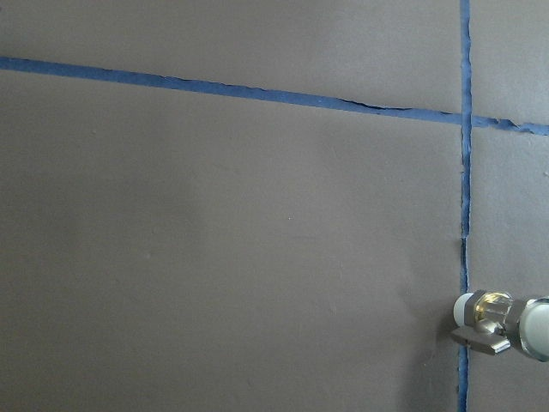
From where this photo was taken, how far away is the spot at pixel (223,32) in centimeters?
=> Measured from the camera, the spot at pixel (223,32) is 32.7 centimetres away.
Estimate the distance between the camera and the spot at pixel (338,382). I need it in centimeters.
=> The spot at pixel (338,382) lies at roughly 31.4 centimetres from the camera.
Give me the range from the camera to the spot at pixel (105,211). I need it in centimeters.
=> The depth of the spot at pixel (105,211) is 29.8 centimetres.
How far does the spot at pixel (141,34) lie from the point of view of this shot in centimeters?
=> From the lens, the spot at pixel (141,34) is about 31.6 centimetres away.
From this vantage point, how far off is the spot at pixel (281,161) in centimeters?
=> The spot at pixel (281,161) appears at a camera distance of 32.5 centimetres.
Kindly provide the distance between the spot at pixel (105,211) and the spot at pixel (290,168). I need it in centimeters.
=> Going straight from the spot at pixel (105,211) to the spot at pixel (290,168) covers 14.6 centimetres.
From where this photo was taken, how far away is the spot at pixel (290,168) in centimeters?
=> The distance between the lens and the spot at pixel (290,168) is 32.6 centimetres.
